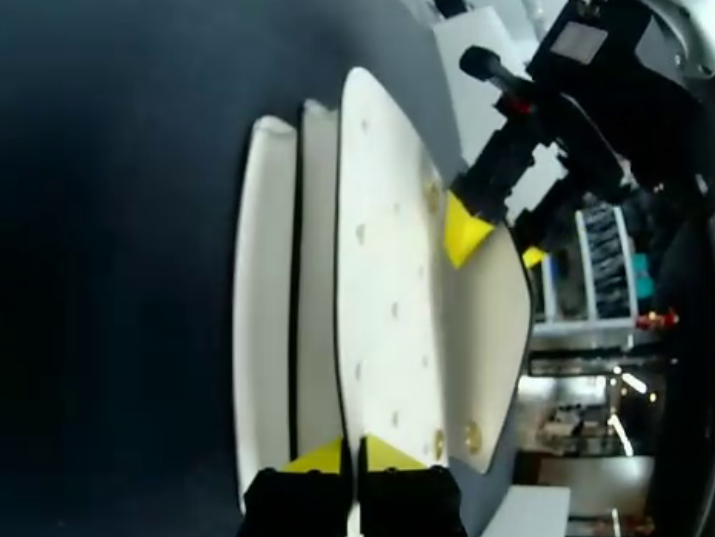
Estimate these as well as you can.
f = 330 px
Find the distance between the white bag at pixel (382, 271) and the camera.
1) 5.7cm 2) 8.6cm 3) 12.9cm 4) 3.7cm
3
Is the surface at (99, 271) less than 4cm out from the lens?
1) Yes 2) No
2
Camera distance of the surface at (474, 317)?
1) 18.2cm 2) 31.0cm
1
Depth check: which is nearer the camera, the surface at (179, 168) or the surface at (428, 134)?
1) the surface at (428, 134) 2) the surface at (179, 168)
2
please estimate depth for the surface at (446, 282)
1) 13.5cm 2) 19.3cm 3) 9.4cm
2
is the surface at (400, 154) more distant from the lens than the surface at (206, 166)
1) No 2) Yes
2
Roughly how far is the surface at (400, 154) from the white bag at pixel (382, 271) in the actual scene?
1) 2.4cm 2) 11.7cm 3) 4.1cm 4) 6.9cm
4
